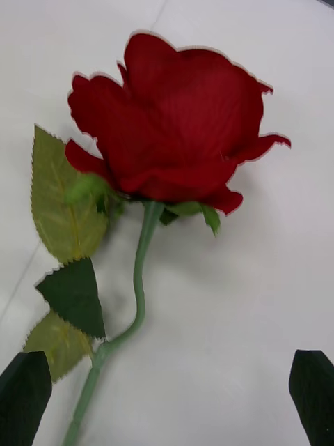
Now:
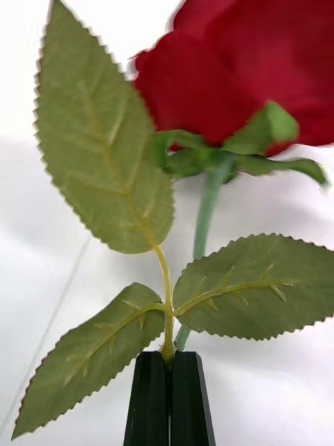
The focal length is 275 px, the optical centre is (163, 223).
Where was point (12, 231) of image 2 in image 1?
out of view
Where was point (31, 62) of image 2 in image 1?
out of view
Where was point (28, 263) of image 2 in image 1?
out of view
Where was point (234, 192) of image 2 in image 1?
hidden
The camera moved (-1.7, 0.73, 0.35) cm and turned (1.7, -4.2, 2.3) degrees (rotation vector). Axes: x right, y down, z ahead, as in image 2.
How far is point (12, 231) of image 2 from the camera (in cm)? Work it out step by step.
In image 1: out of view, so can't triangulate
Depth ≈ 15.2 cm
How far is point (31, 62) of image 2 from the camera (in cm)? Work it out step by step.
In image 1: out of view, so can't triangulate
Depth ≈ 16.3 cm
